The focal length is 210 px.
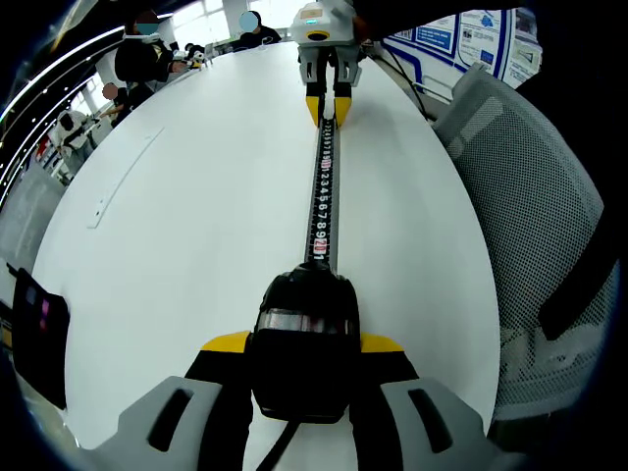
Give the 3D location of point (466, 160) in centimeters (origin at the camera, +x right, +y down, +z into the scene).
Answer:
(24.5, -12.1, 23.6)

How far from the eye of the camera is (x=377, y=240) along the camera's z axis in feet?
0.610

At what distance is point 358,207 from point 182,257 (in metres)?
0.191

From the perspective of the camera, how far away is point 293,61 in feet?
1.873

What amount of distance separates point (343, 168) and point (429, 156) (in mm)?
134

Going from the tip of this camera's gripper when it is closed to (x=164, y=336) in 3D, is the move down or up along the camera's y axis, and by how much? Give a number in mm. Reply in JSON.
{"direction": "down", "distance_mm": 34}

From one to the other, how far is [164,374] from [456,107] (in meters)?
0.509

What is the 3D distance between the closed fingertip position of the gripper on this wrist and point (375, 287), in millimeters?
75

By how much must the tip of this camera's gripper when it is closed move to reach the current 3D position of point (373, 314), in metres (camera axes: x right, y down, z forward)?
(0.049, 0.003, 0.039)

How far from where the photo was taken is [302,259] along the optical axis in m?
0.182

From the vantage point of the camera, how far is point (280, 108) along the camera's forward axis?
0.330 metres

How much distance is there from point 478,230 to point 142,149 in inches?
25.06

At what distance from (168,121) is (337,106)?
1.501ft

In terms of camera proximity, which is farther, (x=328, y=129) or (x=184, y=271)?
(x=328, y=129)

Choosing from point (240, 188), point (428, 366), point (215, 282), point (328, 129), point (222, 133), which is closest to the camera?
point (428, 366)

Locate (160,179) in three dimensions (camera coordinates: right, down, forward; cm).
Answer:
(-23.6, -9.5, 26.0)

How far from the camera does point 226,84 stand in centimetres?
47.9

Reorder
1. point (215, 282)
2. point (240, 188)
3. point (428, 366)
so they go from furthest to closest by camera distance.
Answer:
point (240, 188) → point (215, 282) → point (428, 366)

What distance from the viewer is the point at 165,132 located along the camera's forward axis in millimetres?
355

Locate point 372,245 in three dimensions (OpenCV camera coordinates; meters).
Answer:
(0.058, 0.007, 0.184)

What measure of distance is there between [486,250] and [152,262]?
0.379m

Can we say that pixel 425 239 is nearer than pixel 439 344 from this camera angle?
No

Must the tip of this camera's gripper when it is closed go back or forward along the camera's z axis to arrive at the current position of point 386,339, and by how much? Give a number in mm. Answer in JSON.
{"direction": "back", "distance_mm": 21}

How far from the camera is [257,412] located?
112mm

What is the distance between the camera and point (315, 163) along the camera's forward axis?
0.779 ft

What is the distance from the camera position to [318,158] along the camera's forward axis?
240mm

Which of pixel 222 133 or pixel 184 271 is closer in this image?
pixel 184 271
